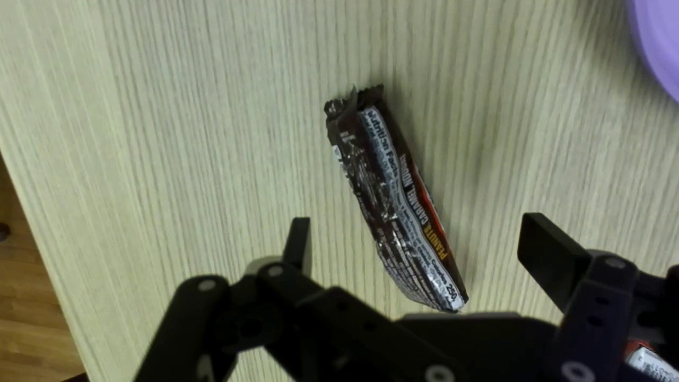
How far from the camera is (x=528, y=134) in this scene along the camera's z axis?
18.4 cm

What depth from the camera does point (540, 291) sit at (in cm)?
21.4

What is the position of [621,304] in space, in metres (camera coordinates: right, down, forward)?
(0.063, 0.027, 0.087)

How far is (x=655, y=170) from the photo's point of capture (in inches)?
7.06

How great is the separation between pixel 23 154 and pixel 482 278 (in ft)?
0.961

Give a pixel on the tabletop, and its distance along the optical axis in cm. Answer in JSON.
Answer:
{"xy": [185, 133], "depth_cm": 21.9}

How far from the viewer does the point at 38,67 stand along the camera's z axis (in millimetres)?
221

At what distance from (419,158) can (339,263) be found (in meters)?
0.081

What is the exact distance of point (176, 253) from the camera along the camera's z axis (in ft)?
0.837

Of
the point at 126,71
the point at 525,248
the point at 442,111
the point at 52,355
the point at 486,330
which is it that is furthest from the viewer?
the point at 52,355

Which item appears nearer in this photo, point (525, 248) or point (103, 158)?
point (525, 248)

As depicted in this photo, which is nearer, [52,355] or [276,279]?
[276,279]

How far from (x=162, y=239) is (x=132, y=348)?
0.113m

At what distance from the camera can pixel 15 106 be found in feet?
0.768

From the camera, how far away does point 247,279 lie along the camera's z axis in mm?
116

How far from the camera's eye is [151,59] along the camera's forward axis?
0.676ft

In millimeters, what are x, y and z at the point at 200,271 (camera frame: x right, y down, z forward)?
(-94, 57, 257)

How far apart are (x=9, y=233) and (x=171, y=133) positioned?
1468 mm

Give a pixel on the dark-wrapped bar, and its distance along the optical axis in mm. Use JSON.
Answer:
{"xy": [392, 202], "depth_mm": 182}
